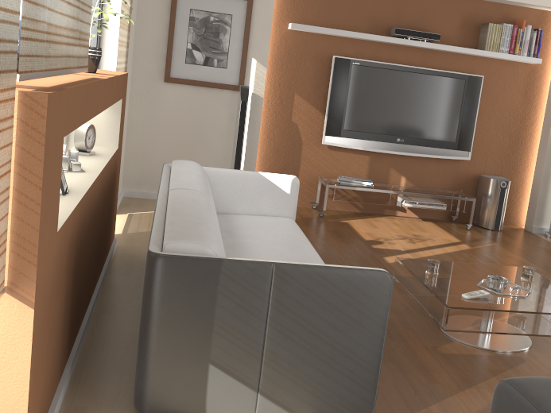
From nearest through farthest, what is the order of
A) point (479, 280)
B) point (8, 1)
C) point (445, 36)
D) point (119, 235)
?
1. point (8, 1)
2. point (479, 280)
3. point (119, 235)
4. point (445, 36)

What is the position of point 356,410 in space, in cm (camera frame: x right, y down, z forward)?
(31, 79, 272)

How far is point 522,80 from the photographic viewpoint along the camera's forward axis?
725cm

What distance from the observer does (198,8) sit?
6.46 metres

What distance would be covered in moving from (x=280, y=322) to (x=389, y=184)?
4.75m

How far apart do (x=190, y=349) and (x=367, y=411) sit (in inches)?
28.9

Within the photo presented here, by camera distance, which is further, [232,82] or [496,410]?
[232,82]

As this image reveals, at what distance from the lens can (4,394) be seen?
82.9 inches

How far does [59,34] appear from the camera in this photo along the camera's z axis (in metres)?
2.50

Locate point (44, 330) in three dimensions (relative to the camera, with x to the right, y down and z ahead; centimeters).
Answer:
(-73, 39, 230)

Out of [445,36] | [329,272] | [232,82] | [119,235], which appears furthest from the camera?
[445,36]

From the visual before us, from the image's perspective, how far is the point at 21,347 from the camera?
2.08 m

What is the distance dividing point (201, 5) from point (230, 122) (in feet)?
3.62

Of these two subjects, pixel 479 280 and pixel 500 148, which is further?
pixel 500 148

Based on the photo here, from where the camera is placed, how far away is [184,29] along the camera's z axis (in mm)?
6479

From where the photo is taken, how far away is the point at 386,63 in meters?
6.94

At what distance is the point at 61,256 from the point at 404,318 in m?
2.27

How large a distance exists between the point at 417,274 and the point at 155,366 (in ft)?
6.21

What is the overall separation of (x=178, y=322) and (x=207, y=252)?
0.27m

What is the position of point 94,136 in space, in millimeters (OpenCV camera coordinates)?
(-1044, -408, 4140)

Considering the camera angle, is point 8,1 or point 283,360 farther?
point 283,360

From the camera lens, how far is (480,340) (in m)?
3.88

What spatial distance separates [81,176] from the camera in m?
3.40
